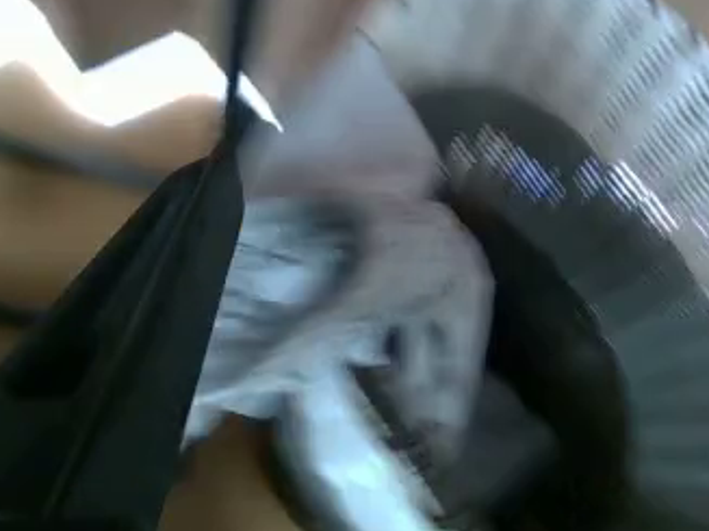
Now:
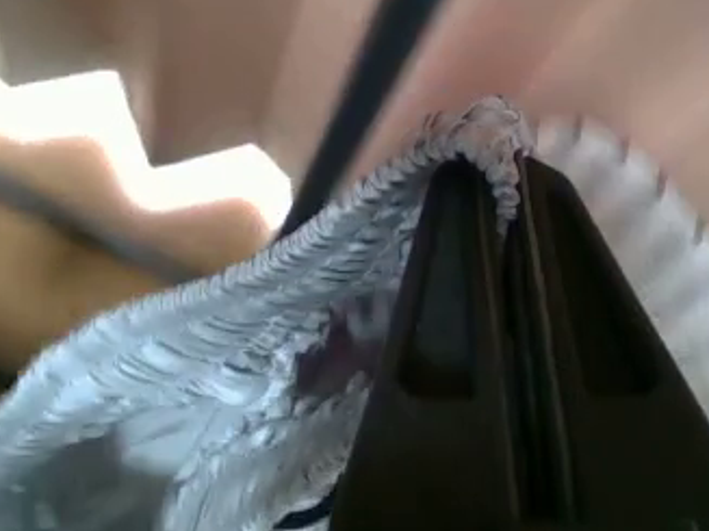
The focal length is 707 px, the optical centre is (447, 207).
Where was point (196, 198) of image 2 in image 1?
[142, 96]
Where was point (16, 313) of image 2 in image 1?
[3, 250]
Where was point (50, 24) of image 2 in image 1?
out of view
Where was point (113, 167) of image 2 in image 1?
[48, 83]
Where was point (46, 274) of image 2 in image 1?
[12, 203]
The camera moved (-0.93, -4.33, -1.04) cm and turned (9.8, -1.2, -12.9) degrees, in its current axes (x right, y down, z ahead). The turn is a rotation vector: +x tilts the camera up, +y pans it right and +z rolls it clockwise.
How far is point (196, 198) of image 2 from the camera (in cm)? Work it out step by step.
In image 1: (142, 96)
Lens distortion: small
Corrected for the turn = (142, 96) rotated by (-9.8, 1.2, 12.9) degrees = (183, 156)
Shift in y = 156 − 198 = -42 px
Pixels from centre = 156 − 207 = -51 px
Depth = (focal length × move down − pixels from centre × move ahead) ÷ shift = (707 × (-4.33) − (-51) × (-1.04)) ÷ (-42) = (-3061.31 − 53.04) ÷ (-42) = -3114.35 ÷ (-42) = 74.2 cm
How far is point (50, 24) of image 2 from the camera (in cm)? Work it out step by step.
In image 1: out of view, so can't triangulate
Depth ≈ 61.4 cm
